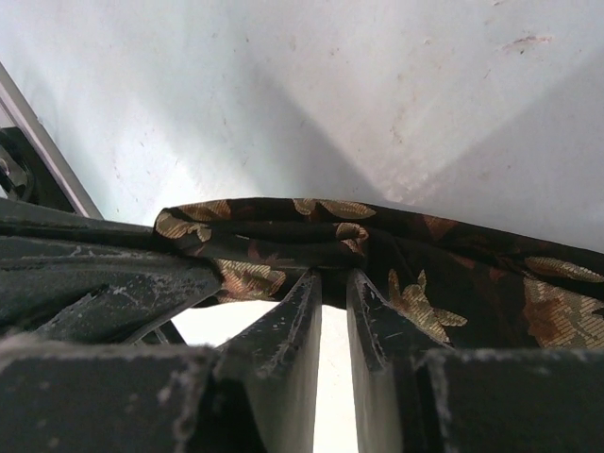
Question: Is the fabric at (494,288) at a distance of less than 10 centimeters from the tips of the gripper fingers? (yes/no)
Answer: Yes

